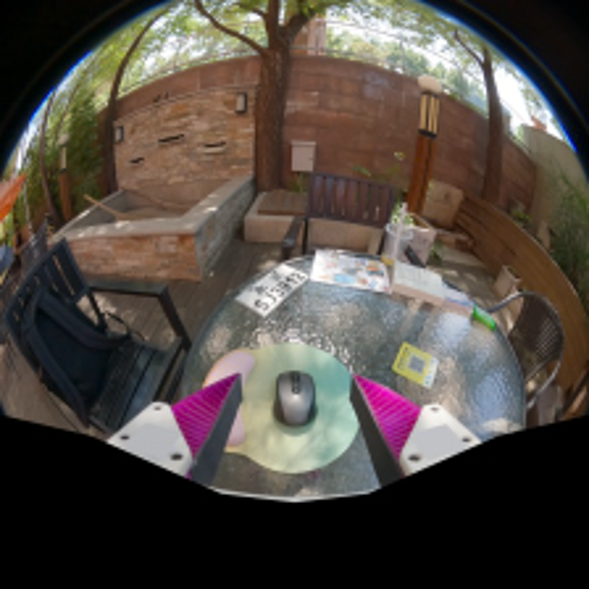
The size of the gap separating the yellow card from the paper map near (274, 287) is 27 centimetres.
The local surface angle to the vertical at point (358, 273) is 89°.
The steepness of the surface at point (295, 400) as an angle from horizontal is 4°.
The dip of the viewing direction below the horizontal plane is 40°.
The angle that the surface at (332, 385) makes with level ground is 0°.
